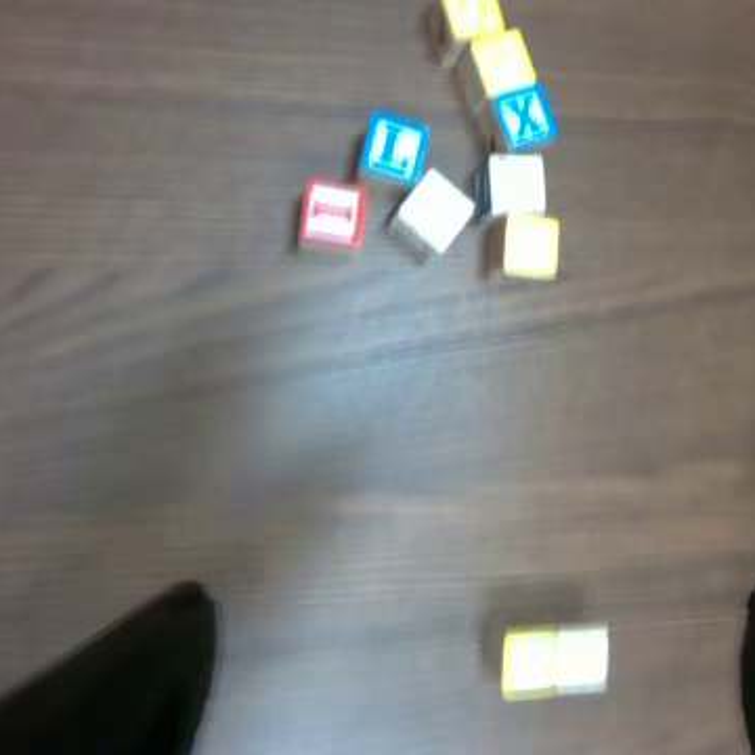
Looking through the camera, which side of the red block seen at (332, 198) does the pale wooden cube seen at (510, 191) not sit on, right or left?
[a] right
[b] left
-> b
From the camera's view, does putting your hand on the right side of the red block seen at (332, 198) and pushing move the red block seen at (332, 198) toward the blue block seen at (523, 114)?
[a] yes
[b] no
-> b
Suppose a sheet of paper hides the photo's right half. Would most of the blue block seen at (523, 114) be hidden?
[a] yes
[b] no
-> a
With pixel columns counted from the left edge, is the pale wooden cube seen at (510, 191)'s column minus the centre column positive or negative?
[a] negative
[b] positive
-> b
